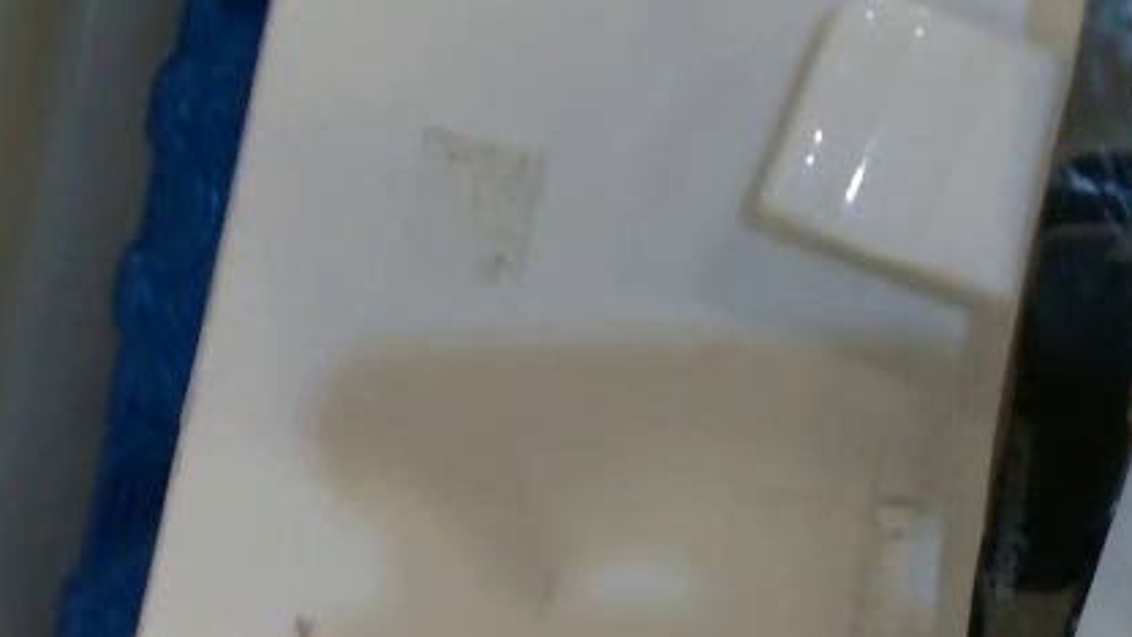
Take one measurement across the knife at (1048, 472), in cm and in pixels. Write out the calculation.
Actual size ≈ 1.6 cm
Opposite edges: (993, 463), (1122, 484)
Apparent size = √((1122 - 993)² + (484 - 463)²) = 131 px
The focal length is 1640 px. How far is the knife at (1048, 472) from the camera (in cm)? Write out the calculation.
Depth = focal length × actual size / apparent size = 1640 × 1.6 / 131 = 20.0 cm
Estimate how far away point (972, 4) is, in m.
0.23
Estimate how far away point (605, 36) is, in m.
0.24
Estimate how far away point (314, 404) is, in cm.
25.3
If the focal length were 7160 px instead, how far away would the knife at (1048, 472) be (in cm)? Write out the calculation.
Depth = focal length × actual size / apparent size = 7160 × 1.6 / 131 = 87.5 cm
